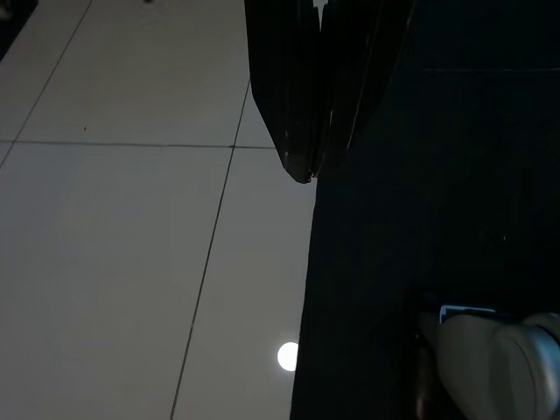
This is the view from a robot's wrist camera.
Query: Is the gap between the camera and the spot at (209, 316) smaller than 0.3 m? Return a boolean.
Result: false
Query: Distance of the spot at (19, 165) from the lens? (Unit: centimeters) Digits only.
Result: 80.7
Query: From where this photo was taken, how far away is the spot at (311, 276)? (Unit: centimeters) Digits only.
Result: 59.4
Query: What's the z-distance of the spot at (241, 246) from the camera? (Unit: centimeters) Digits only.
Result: 64.1
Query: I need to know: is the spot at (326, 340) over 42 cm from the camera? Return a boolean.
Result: true
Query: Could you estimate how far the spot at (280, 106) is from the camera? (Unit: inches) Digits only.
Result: 2.9
